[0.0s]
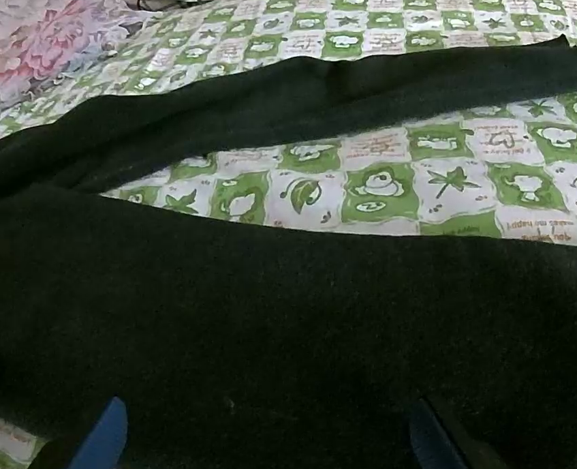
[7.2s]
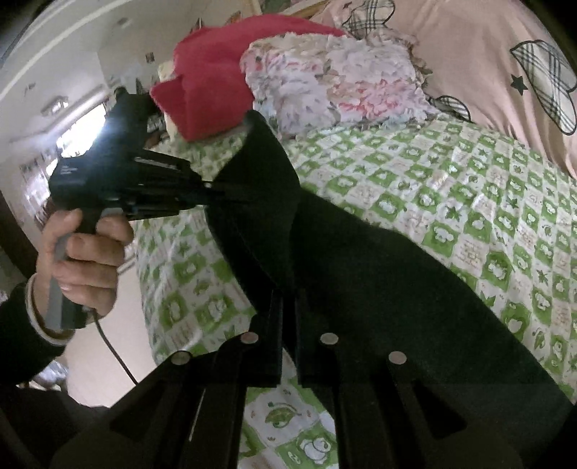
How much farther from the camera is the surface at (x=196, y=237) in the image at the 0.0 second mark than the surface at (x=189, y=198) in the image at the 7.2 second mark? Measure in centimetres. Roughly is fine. 4 centimetres
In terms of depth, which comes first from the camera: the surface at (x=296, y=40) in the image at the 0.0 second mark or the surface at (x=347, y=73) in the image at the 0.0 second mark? the surface at (x=347, y=73) in the image at the 0.0 second mark
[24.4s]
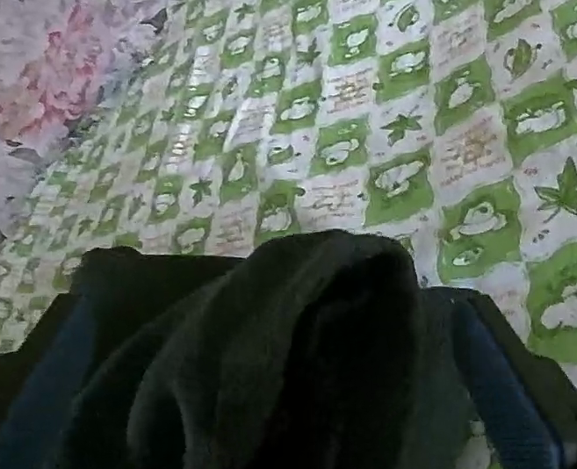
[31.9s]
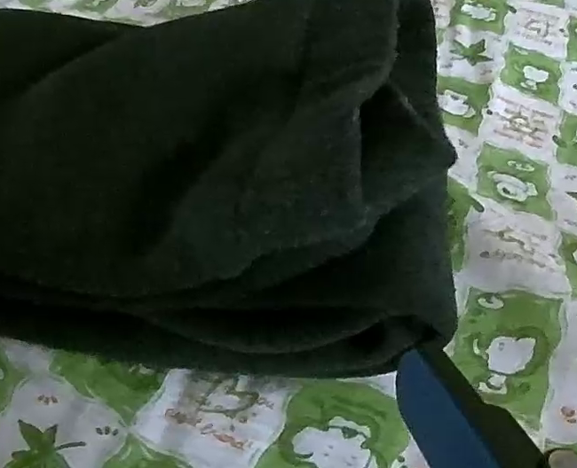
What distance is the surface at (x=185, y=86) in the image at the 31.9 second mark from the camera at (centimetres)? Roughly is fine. 16 centimetres
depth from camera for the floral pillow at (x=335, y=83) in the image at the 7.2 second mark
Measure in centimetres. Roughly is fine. 37 centimetres
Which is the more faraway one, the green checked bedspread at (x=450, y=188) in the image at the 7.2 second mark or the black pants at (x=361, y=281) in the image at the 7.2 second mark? the green checked bedspread
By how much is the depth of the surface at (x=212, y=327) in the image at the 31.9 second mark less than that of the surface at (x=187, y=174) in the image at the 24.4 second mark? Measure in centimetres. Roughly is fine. 25 centimetres
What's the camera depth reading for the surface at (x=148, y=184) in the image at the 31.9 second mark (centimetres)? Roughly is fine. 15 centimetres
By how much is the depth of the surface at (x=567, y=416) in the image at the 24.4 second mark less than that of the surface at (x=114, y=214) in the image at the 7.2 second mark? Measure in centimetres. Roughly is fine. 7 centimetres
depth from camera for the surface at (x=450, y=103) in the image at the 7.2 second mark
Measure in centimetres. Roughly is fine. 33 centimetres
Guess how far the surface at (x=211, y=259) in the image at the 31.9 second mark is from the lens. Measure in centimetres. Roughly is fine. 13 centimetres
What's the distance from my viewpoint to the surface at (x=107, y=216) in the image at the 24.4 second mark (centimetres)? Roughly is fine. 45 centimetres
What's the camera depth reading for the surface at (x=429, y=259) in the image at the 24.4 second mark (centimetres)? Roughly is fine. 22 centimetres
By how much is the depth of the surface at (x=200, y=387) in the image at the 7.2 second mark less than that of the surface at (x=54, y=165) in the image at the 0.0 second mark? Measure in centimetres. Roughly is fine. 23 centimetres
